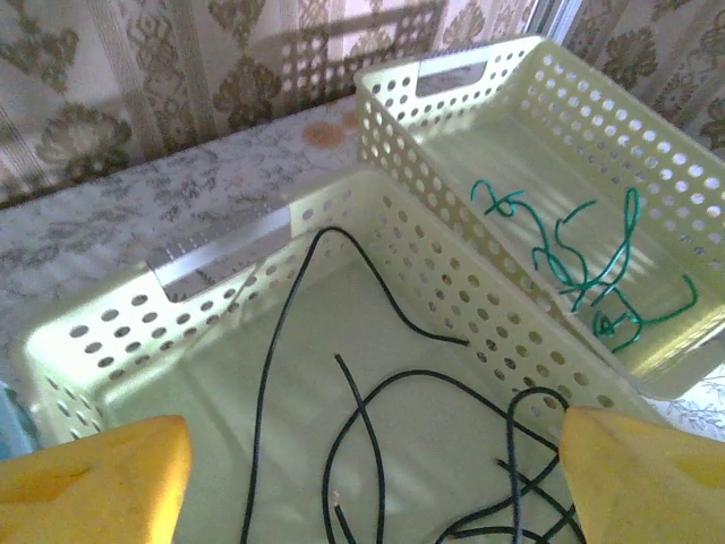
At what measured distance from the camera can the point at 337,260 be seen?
316 millimetres

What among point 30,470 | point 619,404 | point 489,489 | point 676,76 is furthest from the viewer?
point 676,76

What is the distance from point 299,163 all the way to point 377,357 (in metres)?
0.194

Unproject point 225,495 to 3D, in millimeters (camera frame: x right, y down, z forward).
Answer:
(-75, 119, 233)

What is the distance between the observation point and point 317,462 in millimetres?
248

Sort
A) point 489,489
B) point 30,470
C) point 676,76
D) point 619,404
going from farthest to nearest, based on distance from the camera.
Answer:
point 676,76, point 489,489, point 619,404, point 30,470

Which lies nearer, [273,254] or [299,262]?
[273,254]

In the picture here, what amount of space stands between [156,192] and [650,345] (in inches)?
15.53

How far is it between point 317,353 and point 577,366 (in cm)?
15.2

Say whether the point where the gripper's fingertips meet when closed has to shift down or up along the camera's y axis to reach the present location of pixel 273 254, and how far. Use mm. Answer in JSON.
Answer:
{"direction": "up", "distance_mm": 45}

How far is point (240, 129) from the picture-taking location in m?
0.425

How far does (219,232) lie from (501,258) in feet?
0.524

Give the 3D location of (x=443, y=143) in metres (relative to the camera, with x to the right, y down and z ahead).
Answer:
(0.074, -0.124, 0.424)

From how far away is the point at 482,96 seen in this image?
0.422m

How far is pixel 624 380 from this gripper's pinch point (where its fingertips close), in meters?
0.168

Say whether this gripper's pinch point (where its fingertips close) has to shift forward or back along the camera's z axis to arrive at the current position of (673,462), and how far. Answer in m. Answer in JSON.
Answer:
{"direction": "back", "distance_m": 0.024}

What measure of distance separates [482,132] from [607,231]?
0.502 ft

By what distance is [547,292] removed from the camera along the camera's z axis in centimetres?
23.5

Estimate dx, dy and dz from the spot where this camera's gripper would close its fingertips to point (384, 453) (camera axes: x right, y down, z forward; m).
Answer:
(0.009, 0.070, 0.161)

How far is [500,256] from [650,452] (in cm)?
19.6

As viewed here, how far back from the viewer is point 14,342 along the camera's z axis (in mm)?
187

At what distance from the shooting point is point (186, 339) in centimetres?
26.5

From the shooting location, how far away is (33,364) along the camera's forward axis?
18.5 centimetres

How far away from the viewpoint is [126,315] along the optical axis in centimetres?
22.0

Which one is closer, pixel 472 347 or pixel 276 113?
pixel 472 347

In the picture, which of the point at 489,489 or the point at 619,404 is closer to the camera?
the point at 619,404

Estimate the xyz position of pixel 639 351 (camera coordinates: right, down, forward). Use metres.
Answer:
(0.196, 0.057, 0.313)
